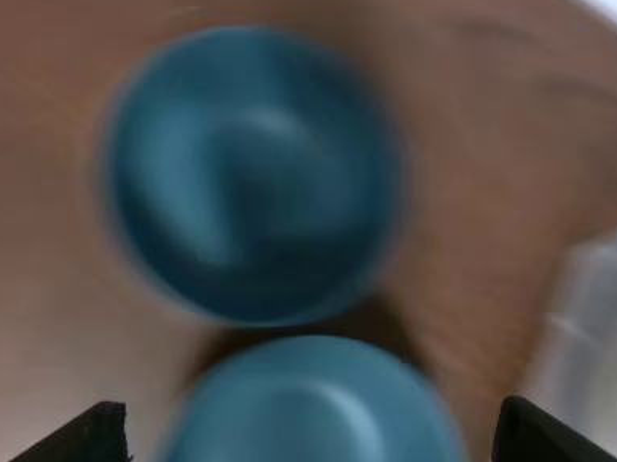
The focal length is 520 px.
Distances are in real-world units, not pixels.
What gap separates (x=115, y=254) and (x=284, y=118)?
0.465 feet

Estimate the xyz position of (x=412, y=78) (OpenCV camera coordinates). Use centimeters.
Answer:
(7.8, -11.4, 39.3)

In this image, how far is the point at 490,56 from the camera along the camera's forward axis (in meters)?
0.416

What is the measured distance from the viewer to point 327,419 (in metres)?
0.328

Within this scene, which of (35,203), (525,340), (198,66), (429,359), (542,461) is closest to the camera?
(542,461)

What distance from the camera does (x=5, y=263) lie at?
0.295m

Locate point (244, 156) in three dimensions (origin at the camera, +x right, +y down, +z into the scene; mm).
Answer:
(-42, -49, 344)

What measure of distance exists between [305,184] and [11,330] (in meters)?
0.199

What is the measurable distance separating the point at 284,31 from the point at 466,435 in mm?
310

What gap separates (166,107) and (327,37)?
13.3 cm

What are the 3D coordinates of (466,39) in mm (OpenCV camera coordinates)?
(124, -151, 413)

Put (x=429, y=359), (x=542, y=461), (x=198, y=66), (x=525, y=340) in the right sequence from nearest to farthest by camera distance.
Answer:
(x=542, y=461), (x=198, y=66), (x=429, y=359), (x=525, y=340)

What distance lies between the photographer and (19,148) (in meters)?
0.309

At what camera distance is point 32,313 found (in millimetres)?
294

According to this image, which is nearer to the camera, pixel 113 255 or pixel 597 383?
pixel 113 255

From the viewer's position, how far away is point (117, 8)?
1.121ft

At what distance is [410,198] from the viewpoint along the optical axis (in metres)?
0.374

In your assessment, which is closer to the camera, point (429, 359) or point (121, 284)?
point (121, 284)

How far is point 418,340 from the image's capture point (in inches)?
13.98

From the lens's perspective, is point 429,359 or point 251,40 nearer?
point 251,40

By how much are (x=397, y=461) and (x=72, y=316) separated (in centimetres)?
21.9

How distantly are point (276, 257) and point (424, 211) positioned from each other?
115 mm

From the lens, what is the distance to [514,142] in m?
0.407
